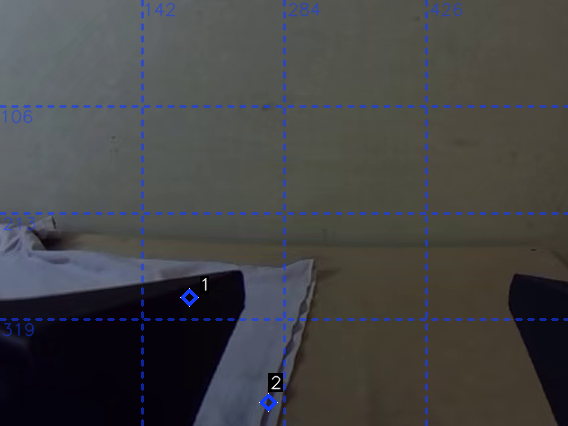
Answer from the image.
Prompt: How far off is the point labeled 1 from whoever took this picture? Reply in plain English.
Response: It's about 0.087 m away.

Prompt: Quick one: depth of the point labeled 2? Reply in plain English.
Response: Estimated at 0.275 m.

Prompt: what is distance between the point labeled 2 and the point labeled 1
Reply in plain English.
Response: Straight line: 0.220 m.

